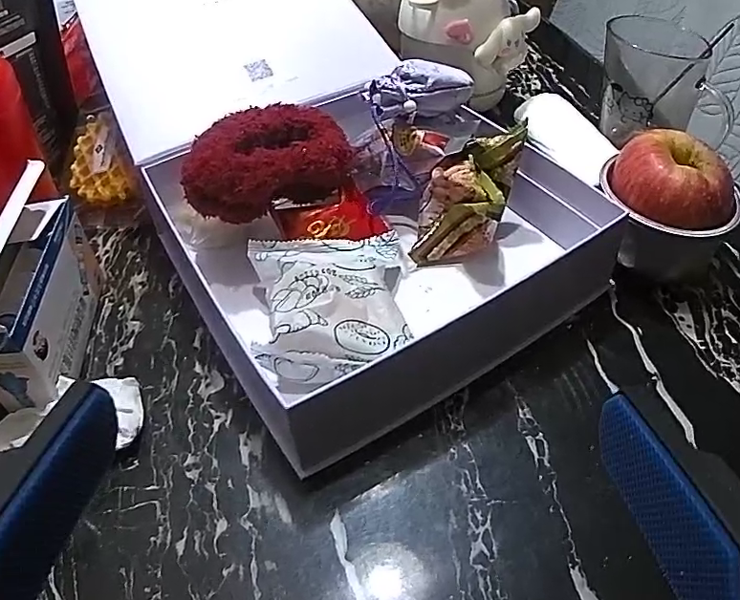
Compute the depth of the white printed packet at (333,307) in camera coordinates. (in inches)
11.6 inches
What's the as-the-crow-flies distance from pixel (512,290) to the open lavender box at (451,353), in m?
0.042 meters
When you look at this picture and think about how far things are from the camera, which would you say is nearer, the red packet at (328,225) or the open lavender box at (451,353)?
the open lavender box
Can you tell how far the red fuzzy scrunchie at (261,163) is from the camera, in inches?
12.6 inches
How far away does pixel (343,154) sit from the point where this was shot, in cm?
35.5 centimeters
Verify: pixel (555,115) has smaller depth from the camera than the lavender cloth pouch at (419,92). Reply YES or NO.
NO
